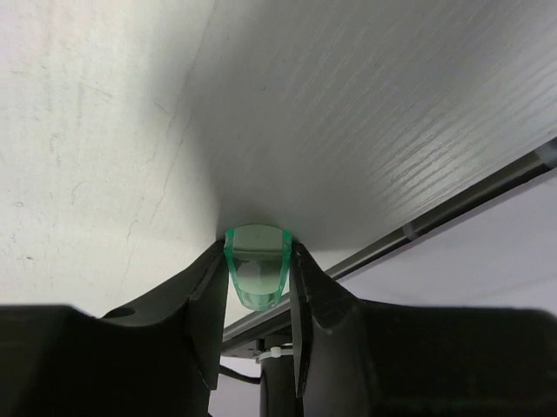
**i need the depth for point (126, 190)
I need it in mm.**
113

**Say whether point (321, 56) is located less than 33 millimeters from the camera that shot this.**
no

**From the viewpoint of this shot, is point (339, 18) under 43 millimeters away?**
no

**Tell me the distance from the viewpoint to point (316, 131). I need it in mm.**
90

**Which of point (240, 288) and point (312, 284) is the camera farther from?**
point (240, 288)

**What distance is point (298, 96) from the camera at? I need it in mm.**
80

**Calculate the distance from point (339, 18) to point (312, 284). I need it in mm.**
65

